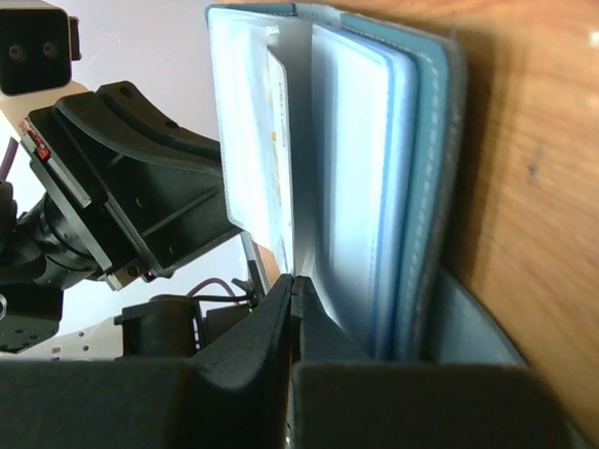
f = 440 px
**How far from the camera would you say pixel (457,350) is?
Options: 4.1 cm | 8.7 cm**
8.7 cm

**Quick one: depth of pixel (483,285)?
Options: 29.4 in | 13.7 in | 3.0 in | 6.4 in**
3.0 in

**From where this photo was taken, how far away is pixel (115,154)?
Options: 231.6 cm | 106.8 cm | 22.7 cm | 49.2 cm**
22.7 cm

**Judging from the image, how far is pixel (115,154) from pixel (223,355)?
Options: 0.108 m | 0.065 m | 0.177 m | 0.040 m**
0.177 m

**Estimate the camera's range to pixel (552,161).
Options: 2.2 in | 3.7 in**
2.2 in

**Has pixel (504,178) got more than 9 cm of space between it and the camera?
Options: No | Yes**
No

